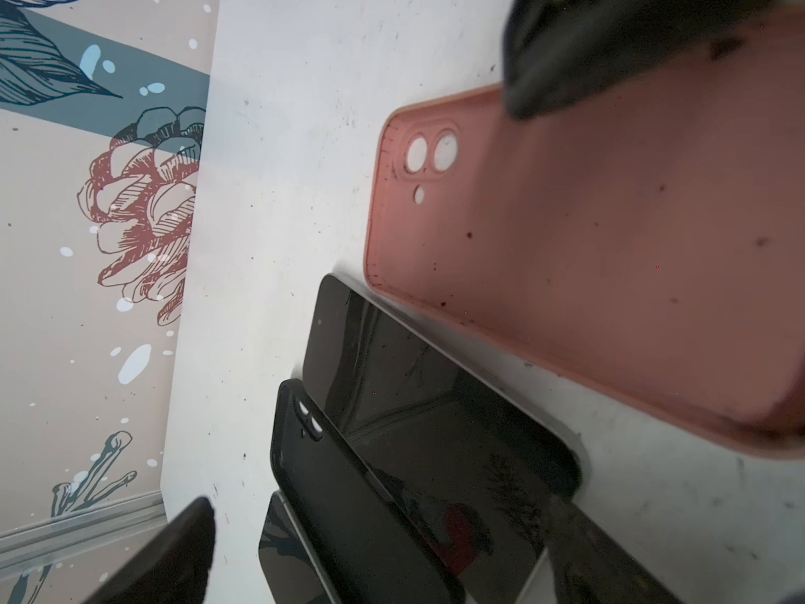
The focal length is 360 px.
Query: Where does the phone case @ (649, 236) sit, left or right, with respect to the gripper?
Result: right
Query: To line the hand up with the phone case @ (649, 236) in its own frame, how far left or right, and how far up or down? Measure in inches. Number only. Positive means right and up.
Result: [2.8, 2.4]
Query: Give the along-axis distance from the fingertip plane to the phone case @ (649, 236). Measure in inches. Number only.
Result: 1.1
